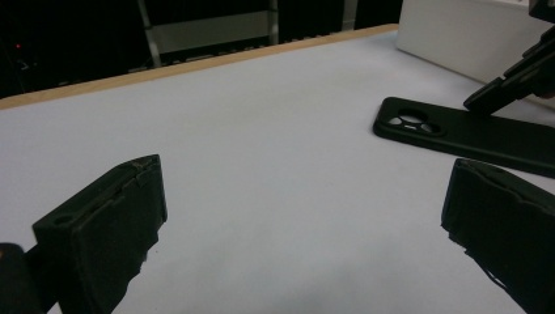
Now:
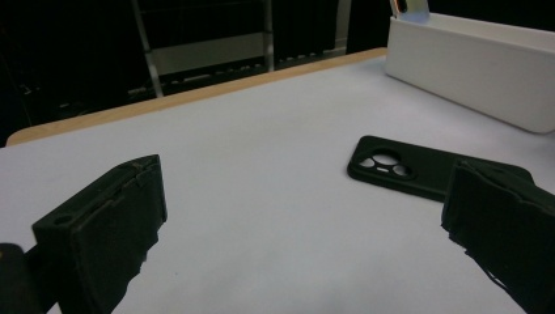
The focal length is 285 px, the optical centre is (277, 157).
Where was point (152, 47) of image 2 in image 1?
[153, 24]
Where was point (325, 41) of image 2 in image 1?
[332, 22]
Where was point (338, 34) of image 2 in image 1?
[346, 15]
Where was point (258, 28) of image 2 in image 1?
[263, 6]
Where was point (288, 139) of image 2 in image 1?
[290, 111]
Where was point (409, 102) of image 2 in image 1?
[421, 77]
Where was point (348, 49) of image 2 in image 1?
[356, 27]
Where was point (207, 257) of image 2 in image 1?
[195, 232]
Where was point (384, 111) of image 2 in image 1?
[394, 85]
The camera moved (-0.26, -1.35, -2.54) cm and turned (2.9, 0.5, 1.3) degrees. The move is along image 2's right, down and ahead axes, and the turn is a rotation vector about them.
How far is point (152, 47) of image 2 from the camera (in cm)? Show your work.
In image 1: (153, 24)
Lens distortion: small
Without the rotation = (153, 24) rotated by (-2.9, -0.5, -1.3) degrees = (150, 44)
Parallax in y = 44 − 47 = -3 px, too small to triangulate
Estimated depth ≈ 156.8 cm
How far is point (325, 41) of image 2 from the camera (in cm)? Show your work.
In image 1: (332, 22)
Lens distortion: small
Without the rotation = (332, 22) rotated by (-2.9, -0.5, -1.3) degrees = (325, 38)
Parallax in y = 38 − 41 = -3 px, too small to triangulate
Estimated depth ≈ 255.4 cm
